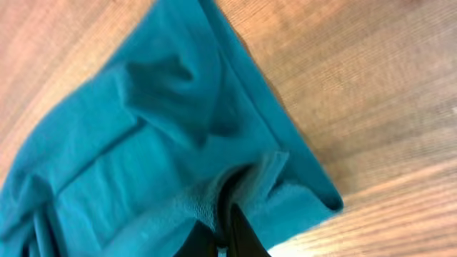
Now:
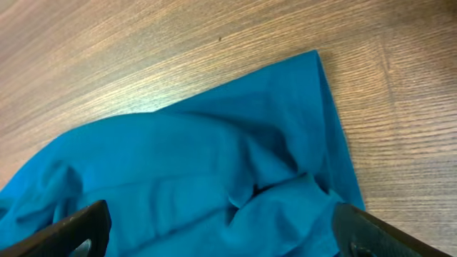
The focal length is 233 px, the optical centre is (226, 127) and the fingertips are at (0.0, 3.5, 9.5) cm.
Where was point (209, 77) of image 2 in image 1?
[117, 39]
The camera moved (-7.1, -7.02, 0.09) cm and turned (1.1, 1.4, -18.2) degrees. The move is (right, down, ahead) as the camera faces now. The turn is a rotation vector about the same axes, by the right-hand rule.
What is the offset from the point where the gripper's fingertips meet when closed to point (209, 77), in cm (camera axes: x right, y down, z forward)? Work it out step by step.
Same point in image 1: (117, 39)
Lens distortion: small
Corrected for the turn = (117, 39) rotated by (-1.1, -1.4, 18.2) degrees = (144, 13)
Disparity in x = 144 - 209 = -65 px
Pixels from centre = 144 - 226 = -82 px
Depth = (focal length × move right - pixels from centre × move ahead) / disparity = (233 × (-7.1) - (-82) × 0.09) / (-65) = (-1654.3 - (-7.38)) / (-65) = -1646.92 / (-65) = 25.3 cm
Right of the camera = (x - centre x) × depth / focal length = (209 - 226) × 25.3 / 233 = -1.8 cm
Down from the camera = (y - centre y) × depth / focal length = (77 - 127) × 25.3 / 233 = -5.4 cm
From the fingertips = (right, down, depth) - fingertips = (-1.8, -5.4, 25.3) - (0.0, 3.5, 9.5) = (-1.8, -8.9, 15.8) cm
Would the fingertips close on that exact spot? no
